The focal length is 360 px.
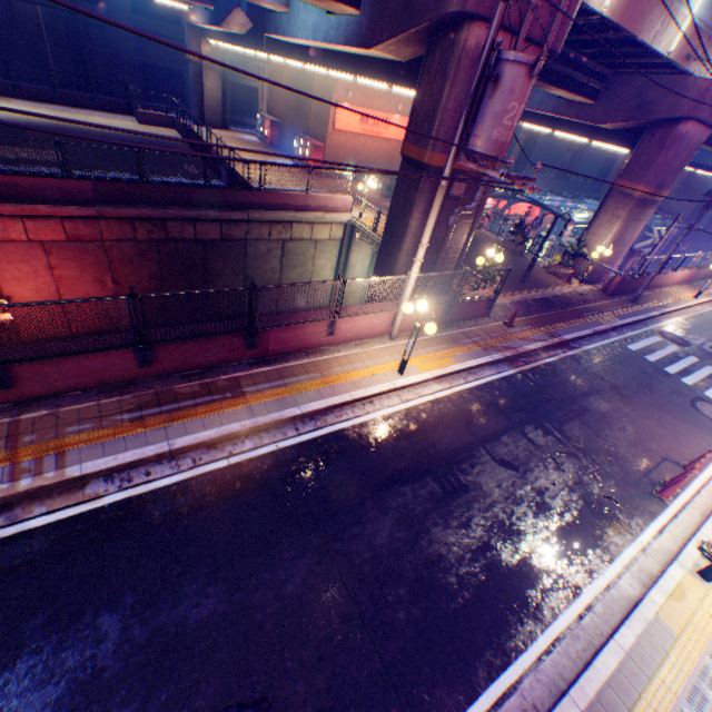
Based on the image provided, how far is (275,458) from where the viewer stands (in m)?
7.39

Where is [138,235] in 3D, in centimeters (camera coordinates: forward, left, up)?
(1556, 951, 528)

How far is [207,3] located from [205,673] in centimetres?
2992

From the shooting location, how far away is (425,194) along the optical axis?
1080cm

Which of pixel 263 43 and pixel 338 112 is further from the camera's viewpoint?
pixel 338 112

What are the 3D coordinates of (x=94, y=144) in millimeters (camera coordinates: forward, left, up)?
(21078, 15512, 12548)

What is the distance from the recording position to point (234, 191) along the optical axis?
16.7 m

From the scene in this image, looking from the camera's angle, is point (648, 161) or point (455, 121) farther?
point (648, 161)

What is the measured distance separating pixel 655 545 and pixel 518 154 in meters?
61.0

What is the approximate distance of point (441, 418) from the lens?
30.7 feet

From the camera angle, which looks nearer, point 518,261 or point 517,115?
point 517,115

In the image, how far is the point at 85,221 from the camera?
47.0ft

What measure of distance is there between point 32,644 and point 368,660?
4394 millimetres

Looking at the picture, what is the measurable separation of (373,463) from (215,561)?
11.5 ft

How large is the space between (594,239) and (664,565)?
17.4 metres

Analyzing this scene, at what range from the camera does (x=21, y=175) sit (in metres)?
12.9

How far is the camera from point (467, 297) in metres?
12.8

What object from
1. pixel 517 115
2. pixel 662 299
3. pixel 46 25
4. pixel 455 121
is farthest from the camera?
pixel 46 25

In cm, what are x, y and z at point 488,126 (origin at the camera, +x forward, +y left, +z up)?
(705, -263, 455)

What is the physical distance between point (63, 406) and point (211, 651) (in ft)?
17.6

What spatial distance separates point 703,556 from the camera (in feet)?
24.4

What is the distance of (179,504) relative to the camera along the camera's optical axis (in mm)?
6270

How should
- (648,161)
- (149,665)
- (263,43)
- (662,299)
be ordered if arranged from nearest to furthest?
(149,665)
(648,161)
(263,43)
(662,299)
